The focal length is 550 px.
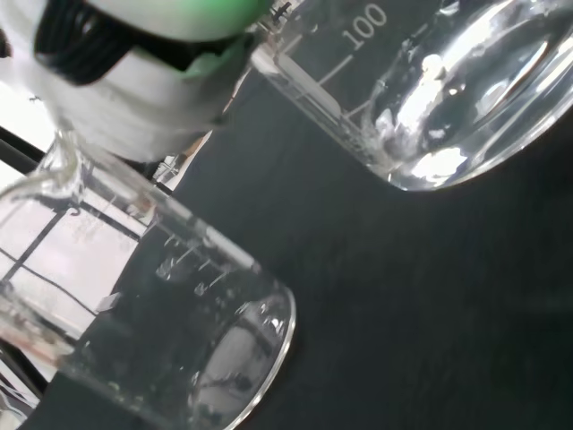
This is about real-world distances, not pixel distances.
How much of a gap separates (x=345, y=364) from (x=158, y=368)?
58 millimetres

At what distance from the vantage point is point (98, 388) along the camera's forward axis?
16.9 cm

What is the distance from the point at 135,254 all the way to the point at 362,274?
71mm

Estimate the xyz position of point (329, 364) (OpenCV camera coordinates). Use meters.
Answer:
(0.012, 0.043, 0.160)

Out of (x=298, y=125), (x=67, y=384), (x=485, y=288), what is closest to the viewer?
(x=485, y=288)

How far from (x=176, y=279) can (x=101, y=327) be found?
0.025m

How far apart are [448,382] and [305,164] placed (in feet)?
0.586

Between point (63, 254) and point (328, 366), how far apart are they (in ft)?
0.265

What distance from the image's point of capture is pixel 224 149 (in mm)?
483

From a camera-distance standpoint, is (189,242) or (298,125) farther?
(298,125)

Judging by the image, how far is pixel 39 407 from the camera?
404 mm

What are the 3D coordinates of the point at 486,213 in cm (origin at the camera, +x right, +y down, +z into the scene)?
(5.3, 0.0, 14.7)

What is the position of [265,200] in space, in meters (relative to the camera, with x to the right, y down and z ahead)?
(-0.013, -0.008, 0.302)

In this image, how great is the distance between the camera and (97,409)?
0.977ft

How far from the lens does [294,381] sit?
16.9 centimetres

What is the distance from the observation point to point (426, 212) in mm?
169

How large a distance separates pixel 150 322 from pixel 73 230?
0.036 m

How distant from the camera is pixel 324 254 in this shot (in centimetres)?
20.5

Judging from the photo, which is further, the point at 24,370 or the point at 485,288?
the point at 24,370

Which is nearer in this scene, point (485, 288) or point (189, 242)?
point (485, 288)

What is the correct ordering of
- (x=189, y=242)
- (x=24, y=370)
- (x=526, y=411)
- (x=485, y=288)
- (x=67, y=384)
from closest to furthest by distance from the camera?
(x=526, y=411)
(x=485, y=288)
(x=189, y=242)
(x=67, y=384)
(x=24, y=370)

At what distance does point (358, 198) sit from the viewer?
8.34 inches

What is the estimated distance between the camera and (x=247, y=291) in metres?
0.185
